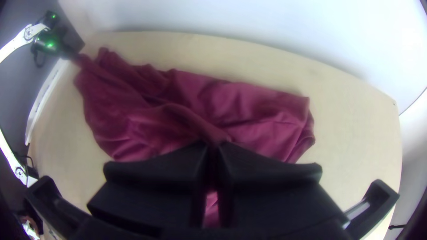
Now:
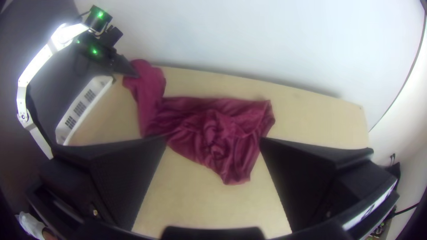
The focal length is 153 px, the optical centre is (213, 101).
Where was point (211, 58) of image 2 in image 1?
[180, 14]
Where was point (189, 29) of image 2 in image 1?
out of view
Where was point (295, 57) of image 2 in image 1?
[308, 12]
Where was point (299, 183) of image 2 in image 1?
on the gripper
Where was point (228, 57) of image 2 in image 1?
[204, 10]
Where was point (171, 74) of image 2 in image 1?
[125, 39]
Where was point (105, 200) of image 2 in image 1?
on the gripper
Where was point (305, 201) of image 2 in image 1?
on the gripper
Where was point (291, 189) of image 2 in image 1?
on the gripper
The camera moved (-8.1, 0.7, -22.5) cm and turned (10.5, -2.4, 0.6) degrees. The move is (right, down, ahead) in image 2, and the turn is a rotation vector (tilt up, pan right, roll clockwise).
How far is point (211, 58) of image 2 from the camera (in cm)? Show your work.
Same point in image 1: (180, 14)
Lens distortion: too large to triangulate
Estimated depth ≈ 70.7 cm
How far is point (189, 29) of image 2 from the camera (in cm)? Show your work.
Same point in image 1: out of view, so can't triangulate
Estimated depth ≈ 62.6 cm
